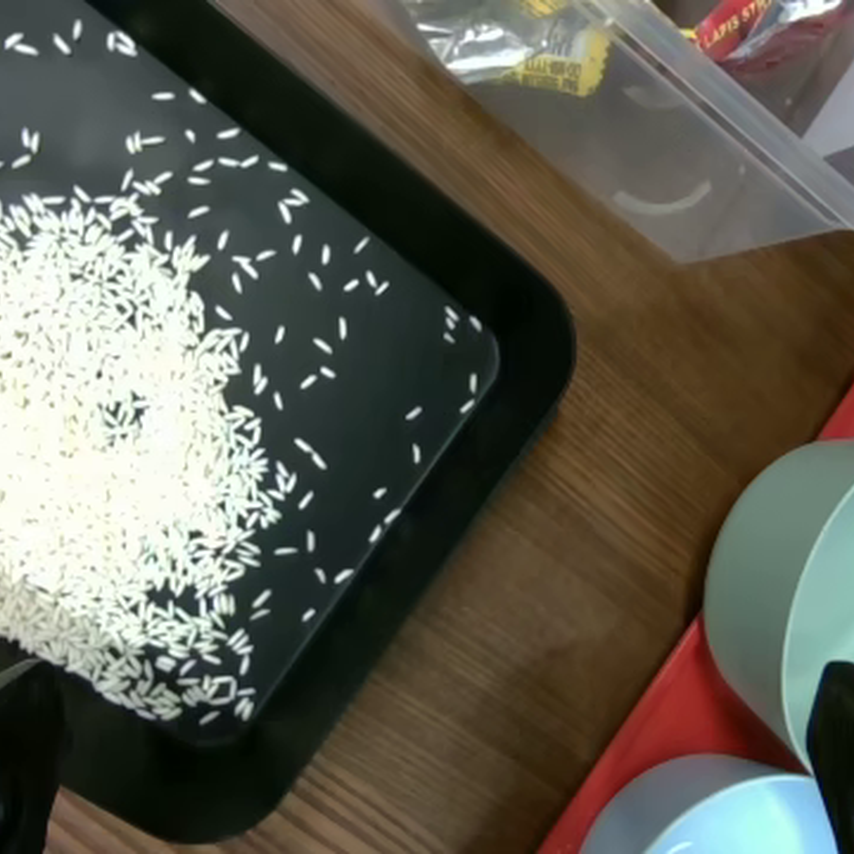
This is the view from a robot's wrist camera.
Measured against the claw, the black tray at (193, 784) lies left.
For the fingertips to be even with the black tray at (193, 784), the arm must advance 85 millimeters.
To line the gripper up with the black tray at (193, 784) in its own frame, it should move 73 millimeters to the left and 120 millimeters down.
